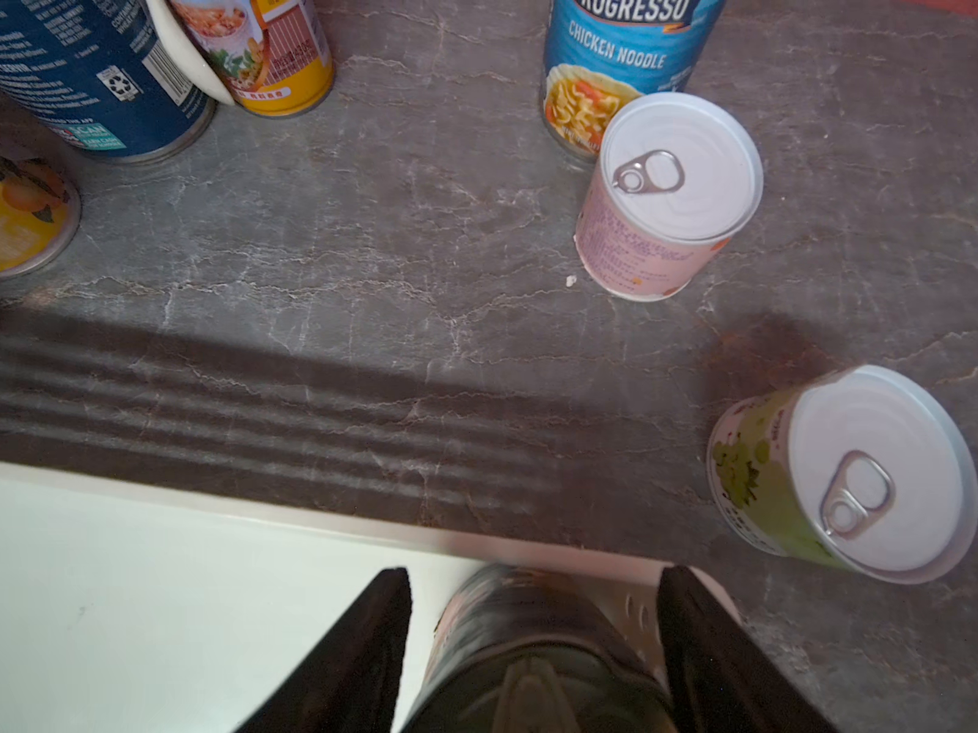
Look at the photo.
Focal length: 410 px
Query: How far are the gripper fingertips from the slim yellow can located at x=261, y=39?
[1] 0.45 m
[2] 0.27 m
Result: [2] 0.27 m
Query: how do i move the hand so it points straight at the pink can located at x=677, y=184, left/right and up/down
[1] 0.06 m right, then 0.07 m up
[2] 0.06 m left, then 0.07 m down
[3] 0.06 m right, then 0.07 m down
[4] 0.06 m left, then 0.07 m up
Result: [1] 0.06 m right, then 0.07 m up
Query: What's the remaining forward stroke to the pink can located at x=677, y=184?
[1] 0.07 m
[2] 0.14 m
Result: [2] 0.14 m
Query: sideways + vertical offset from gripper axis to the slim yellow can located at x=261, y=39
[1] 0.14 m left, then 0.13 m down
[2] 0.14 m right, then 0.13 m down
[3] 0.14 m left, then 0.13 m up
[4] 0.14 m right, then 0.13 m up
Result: [3] 0.14 m left, then 0.13 m up
